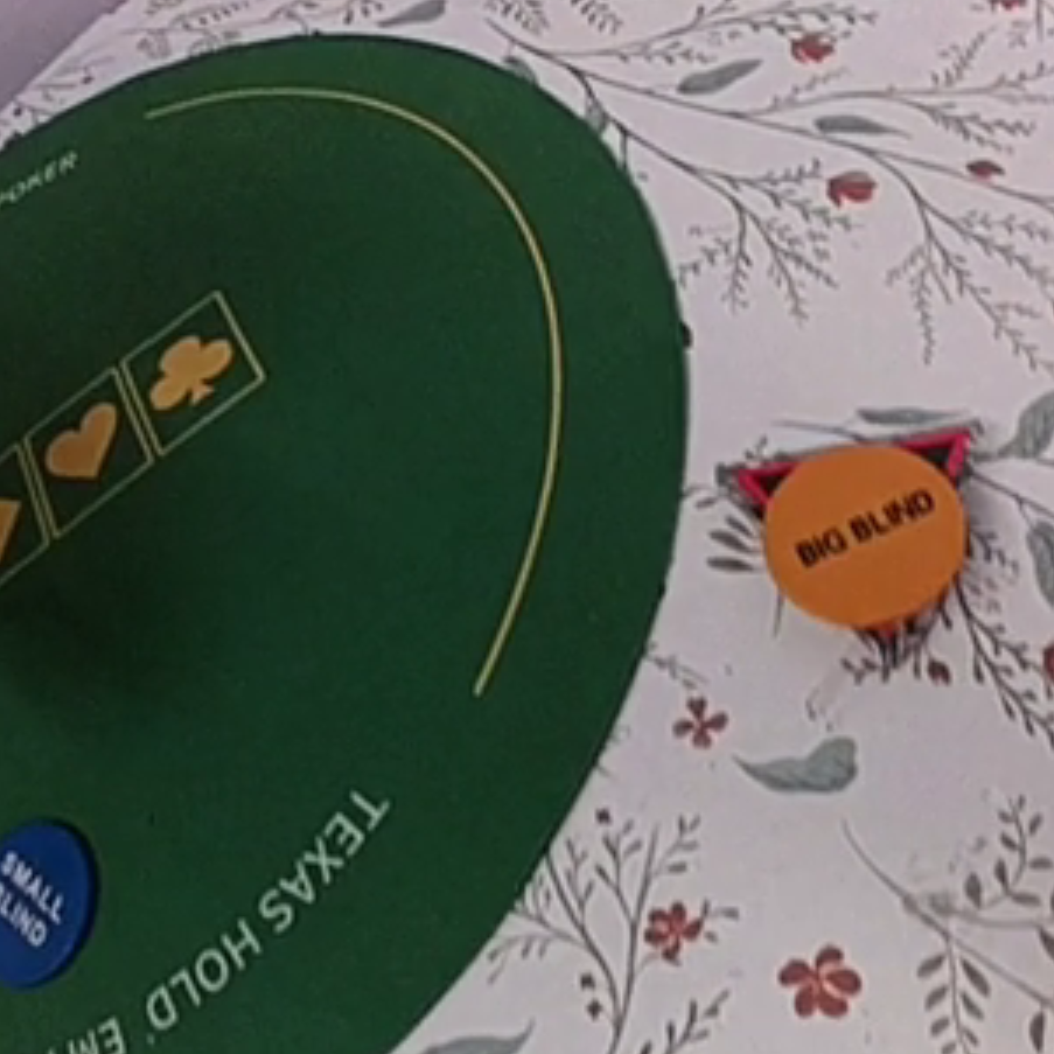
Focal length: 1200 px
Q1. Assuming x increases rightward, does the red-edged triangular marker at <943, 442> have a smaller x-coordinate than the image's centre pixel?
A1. no

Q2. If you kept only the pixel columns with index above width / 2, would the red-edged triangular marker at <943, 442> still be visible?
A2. yes

